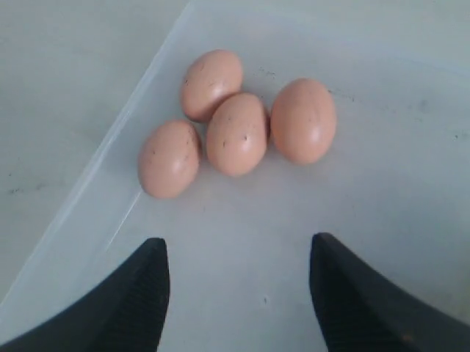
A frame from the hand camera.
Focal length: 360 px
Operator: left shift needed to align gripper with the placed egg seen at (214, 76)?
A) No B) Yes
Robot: B) Yes
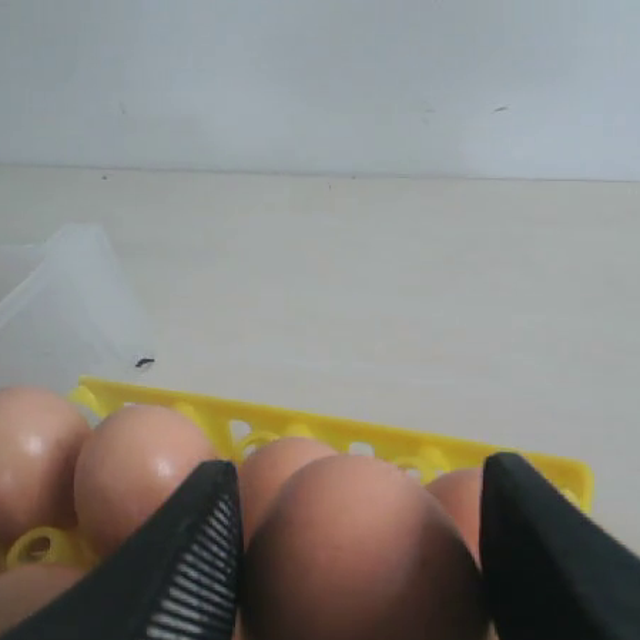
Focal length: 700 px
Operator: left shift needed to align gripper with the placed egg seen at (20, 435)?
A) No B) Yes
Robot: B) Yes
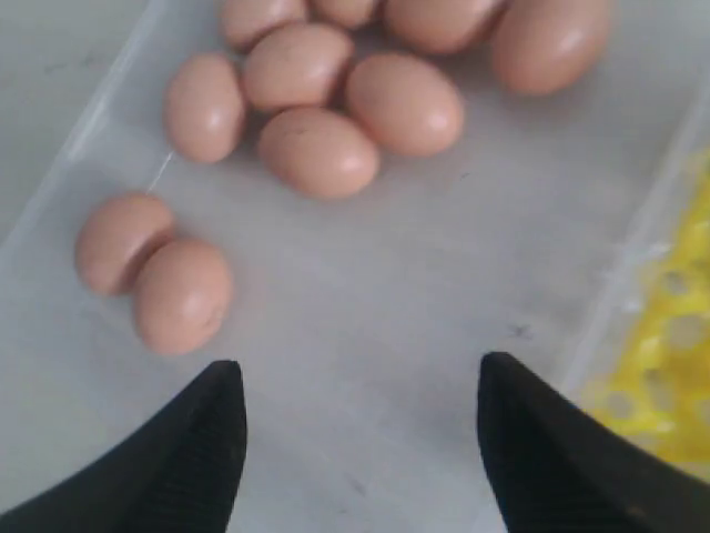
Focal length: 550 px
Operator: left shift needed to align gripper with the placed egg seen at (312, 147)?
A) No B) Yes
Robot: B) Yes
